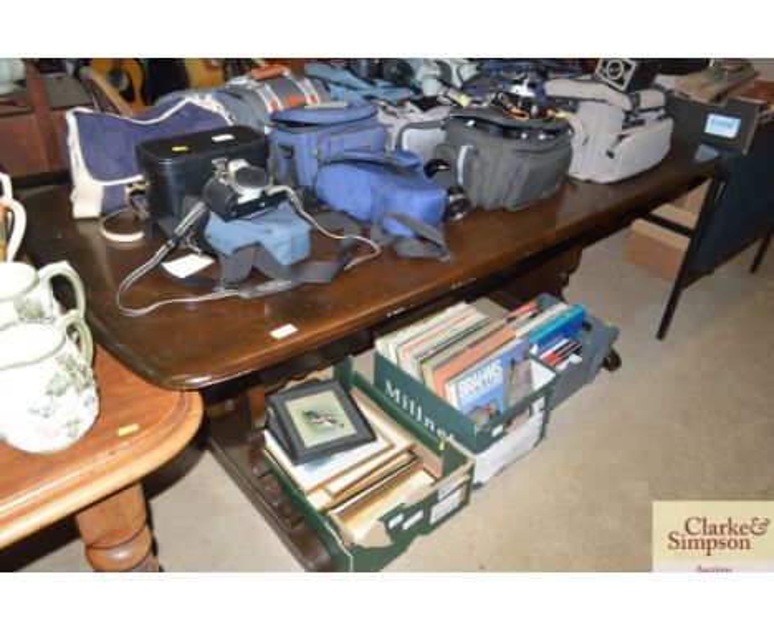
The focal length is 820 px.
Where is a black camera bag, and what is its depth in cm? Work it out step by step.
Location: (505, 156)
Edge pixels: (439, 146), (568, 167)
Size in pixels = sqrt((568 - 439)^2 + (167 - 146)^2) = 131 px
Real size: about 25.0 cm
Distance = focal length * real size / size in pixels = 820 * 25.0 / 131 = 156.5 cm
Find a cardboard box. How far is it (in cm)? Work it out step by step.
Location: (399, 515)
Edge pixels: (334, 561), (439, 439)
Size in pixels = sqrt((439 - 334)^2 + (561 - 439)^2) = 161 px
Real size: about 30.5 cm
Distance = focal length * real size / size in pixels = 820 * 30.5 / 161 = 155.3 cm
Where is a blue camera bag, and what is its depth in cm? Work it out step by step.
Location: (387, 197)
Edge pixels: (326, 161), (447, 252)
Size in pixels = sqrt((447 - 326)^2 + (252 - 161)^2) = 151 px
Real size: about 26.6 cm
Distance = focal length * real size / size in pixels = 820 * 26.6 / 151 = 144.5 cm
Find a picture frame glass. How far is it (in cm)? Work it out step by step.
Location: (320, 419)
Edge pixels: (270, 406), (374, 434)
Size in pixels = sqrt((374 - 270)^2 + (434 - 406)^2) = 108 px
Real size: about 20.8 cm
Distance = focal length * real size / size in pixels = 820 * 20.8 / 108 = 157.9 cm
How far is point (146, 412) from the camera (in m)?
1.097
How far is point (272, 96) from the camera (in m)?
1.630
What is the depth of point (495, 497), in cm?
173.5
